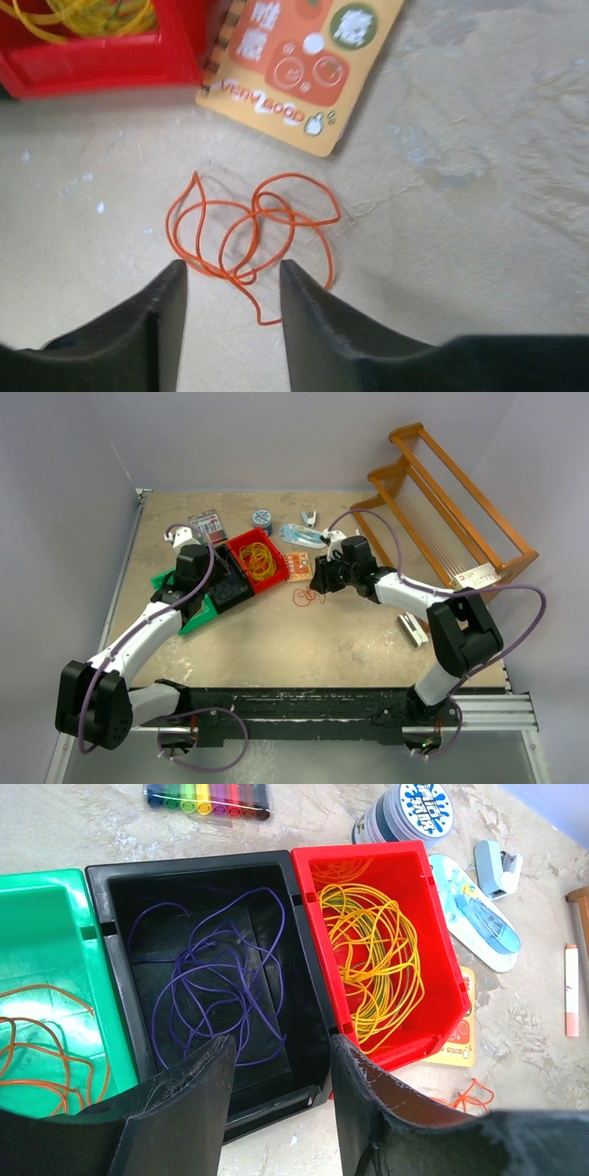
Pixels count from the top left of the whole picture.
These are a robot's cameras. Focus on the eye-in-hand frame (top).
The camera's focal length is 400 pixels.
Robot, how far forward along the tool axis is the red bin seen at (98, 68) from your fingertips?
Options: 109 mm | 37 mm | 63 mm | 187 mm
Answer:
109 mm
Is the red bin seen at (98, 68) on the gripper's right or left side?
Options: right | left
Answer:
left
